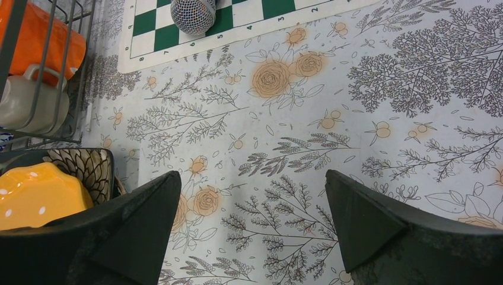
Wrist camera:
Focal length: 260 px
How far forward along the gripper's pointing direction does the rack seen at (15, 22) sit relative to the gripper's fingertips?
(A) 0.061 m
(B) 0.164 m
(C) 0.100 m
B
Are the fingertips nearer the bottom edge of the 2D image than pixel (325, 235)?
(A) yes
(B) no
B
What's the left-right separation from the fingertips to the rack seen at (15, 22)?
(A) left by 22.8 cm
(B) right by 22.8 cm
A
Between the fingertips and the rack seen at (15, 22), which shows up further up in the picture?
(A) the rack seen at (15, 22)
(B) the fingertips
A
